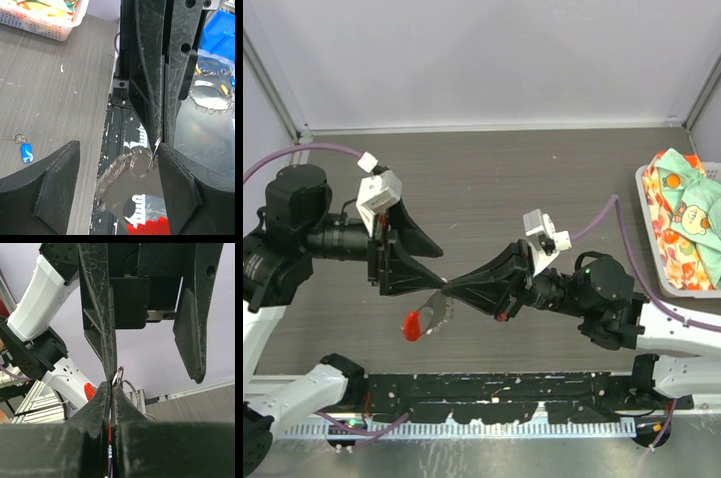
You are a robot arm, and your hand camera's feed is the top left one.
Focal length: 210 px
(1) What lateral correction lines the TCP up with the blue-headed key at (26, 152), in millimeters?
Solution: 217 mm left
